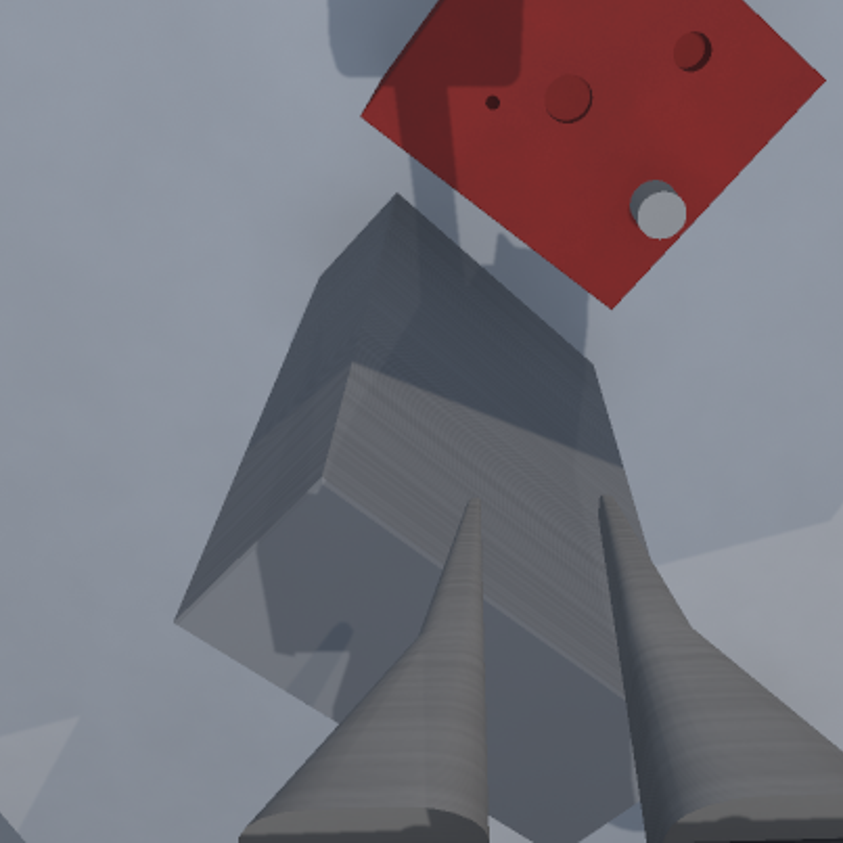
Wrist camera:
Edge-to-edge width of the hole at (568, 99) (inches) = 0.6
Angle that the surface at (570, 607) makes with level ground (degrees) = 90
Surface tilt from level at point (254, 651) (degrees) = 0
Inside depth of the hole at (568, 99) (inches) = 0.2
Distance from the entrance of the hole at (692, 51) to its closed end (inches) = 0.3
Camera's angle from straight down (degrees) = 31
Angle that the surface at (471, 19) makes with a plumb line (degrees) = 90
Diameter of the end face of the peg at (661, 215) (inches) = 0.6
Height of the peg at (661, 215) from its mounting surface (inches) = 0.5
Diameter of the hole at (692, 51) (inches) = 0.5
